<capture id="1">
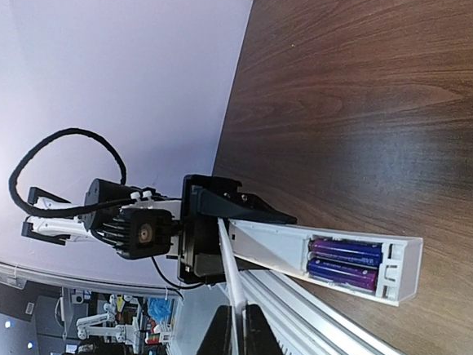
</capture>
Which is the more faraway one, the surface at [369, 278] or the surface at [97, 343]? The farther one is the surface at [97, 343].
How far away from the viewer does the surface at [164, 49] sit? 0.715 m, roughly.
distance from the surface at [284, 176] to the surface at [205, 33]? Estimated: 0.552 m.
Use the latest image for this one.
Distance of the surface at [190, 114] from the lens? The camera is 0.769 m from the surface at [190, 114].
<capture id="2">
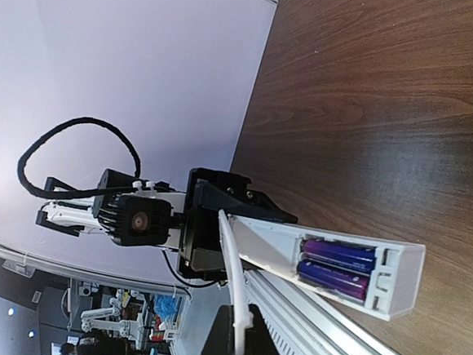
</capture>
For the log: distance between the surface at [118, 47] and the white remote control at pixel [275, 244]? They're about 0.731 m apart.
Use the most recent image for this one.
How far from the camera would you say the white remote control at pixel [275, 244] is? Its depth is about 0.156 m.
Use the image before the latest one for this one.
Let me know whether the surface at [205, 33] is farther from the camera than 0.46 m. Yes.
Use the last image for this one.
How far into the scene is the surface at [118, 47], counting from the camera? Close to 0.661 m.
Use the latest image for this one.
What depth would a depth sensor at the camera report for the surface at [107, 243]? Depth: 0.728 m.
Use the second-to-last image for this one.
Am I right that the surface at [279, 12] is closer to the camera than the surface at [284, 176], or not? No.
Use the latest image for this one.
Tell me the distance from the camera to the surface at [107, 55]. The surface at [107, 55] sits about 0.653 m away.
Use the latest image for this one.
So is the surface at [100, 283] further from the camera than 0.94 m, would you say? No.
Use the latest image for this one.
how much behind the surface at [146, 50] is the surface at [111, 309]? About 0.504 m.
